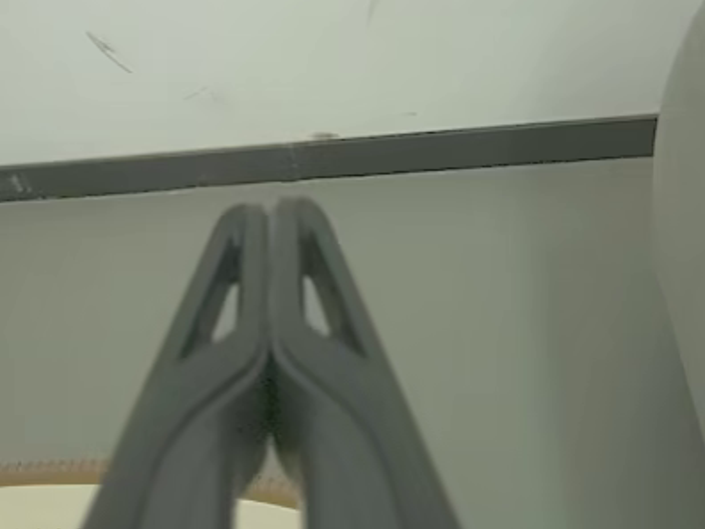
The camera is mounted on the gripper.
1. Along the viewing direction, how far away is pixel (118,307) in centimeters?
About 78.5 cm
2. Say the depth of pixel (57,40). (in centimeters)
About 78.3 cm
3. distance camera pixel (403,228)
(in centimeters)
About 81.3 cm
